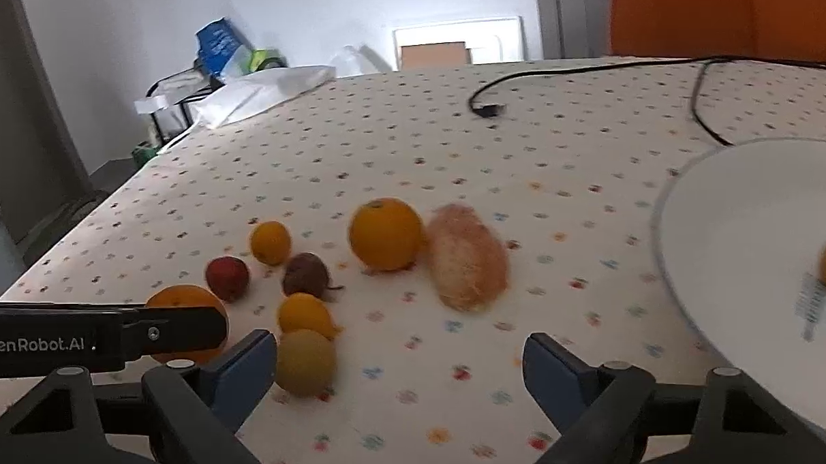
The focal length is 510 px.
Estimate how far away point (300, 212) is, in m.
0.336
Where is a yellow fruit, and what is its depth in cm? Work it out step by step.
Pixel: (385, 229)
Edge pixels: (348, 235), (422, 235)
Span in pixels = 422 − 348 = 74 px
Physical span ≈ 3.8 cm
Distance from the camera = focal length × physical span / span in pixels = 510 × 3.8 / 74 = 26.2 cm
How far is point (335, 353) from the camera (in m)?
0.221
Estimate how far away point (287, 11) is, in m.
1.825
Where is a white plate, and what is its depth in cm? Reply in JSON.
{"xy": [745, 220], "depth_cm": 20.9}
